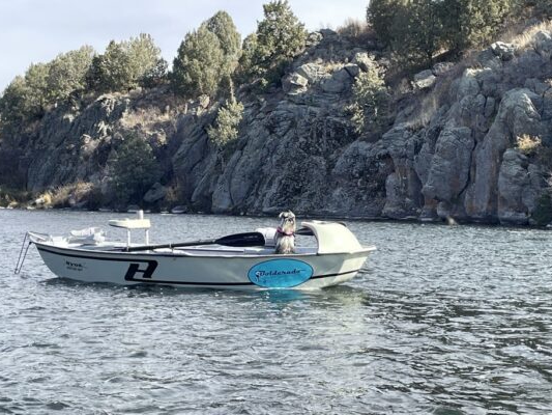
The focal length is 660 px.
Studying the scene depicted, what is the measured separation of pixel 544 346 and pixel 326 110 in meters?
65.6

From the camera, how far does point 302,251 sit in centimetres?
2397

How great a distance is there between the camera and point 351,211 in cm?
6886

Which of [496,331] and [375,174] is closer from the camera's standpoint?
[496,331]

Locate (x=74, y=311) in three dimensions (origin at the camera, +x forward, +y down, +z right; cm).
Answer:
(1957, 305, -591)

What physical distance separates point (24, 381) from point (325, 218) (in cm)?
5665

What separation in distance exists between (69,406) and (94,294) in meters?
11.9

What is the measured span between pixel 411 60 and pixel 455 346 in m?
68.2

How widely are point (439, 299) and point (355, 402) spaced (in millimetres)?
10227

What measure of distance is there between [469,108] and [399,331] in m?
46.2

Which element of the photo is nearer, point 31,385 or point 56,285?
point 31,385

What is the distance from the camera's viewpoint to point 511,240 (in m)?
38.5

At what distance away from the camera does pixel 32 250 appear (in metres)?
37.2

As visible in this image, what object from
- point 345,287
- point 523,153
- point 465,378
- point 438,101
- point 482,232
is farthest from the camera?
point 438,101

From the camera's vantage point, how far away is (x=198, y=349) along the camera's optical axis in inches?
586

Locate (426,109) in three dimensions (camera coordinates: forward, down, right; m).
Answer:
(66.59, -9.84, 15.11)

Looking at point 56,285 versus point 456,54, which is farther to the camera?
point 456,54

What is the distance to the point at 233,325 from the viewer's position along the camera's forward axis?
1734cm

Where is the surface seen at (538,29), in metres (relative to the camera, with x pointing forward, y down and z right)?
(65.75, -17.70, 26.11)

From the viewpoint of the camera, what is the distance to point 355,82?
79.8m

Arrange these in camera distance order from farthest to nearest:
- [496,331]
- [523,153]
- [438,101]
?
[438,101] > [523,153] > [496,331]

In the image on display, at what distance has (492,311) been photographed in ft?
61.0

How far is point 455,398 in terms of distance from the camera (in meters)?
11.2
